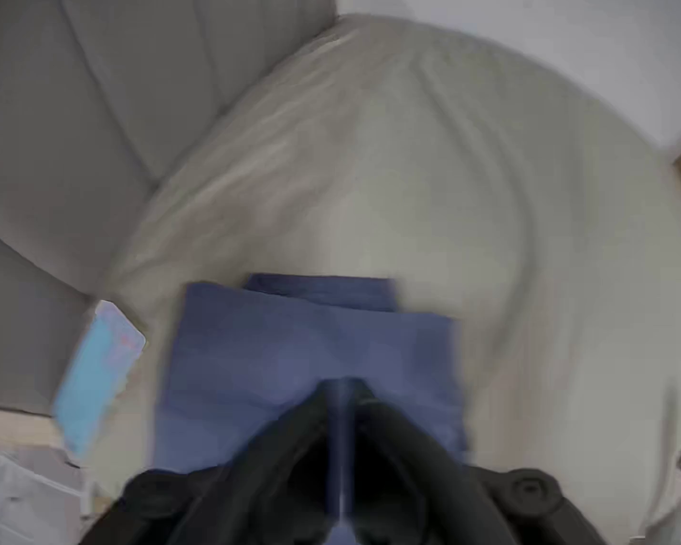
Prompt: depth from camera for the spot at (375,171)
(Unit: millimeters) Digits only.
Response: 298

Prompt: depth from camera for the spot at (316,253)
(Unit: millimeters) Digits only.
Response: 252

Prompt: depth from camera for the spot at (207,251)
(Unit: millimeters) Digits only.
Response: 245

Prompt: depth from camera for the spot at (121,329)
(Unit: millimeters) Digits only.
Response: 195

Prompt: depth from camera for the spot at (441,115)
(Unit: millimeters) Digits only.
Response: 359

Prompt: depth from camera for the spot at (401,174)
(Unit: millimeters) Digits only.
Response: 300

